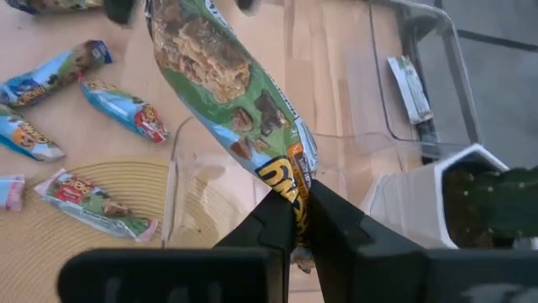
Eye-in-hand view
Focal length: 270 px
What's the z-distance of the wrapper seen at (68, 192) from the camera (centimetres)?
29.1 centimetres
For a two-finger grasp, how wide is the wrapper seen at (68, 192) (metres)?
0.039 metres
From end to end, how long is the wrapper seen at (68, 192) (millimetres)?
129 millimetres
